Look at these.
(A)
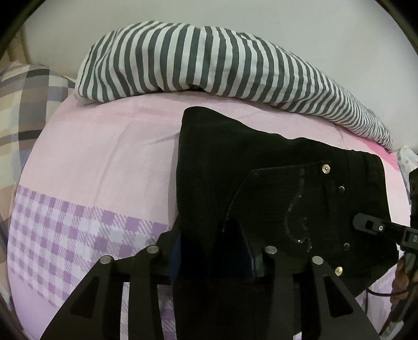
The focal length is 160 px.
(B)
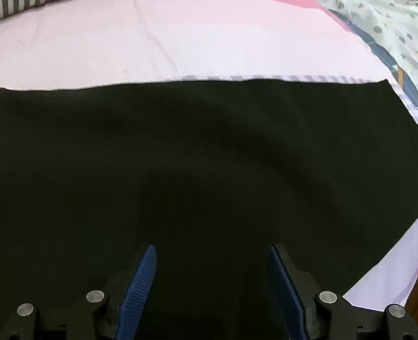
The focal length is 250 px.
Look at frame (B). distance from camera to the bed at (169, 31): 25.7 cm
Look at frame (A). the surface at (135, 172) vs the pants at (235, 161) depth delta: 2.8 cm
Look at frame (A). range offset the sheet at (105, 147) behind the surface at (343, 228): 4.1 cm
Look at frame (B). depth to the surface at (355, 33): 56.4 cm
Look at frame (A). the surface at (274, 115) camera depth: 22.6 cm
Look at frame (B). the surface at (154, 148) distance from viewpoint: 16.7 cm
